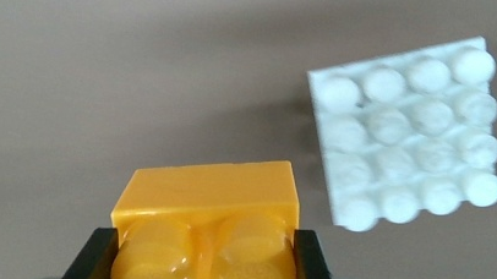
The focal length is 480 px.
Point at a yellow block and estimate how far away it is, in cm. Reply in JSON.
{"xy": [202, 226], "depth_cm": 15.5}
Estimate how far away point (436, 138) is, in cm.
34.0
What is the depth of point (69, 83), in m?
0.344
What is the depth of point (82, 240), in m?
0.378
